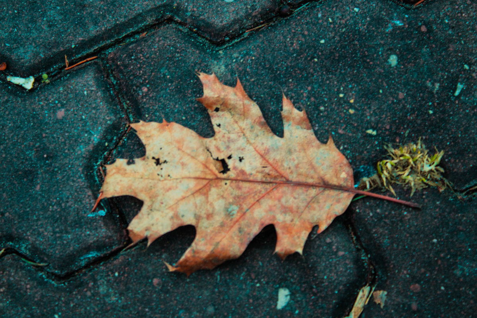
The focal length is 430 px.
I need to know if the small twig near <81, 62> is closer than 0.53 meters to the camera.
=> Yes
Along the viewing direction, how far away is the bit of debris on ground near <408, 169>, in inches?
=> 9.9
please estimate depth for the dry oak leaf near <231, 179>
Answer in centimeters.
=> 23.2
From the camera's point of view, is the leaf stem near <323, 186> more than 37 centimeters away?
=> No
